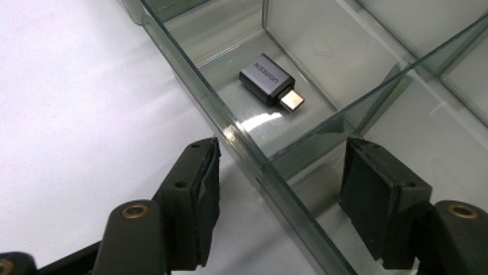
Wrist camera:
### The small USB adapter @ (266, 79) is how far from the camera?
Close to 0.12 metres.

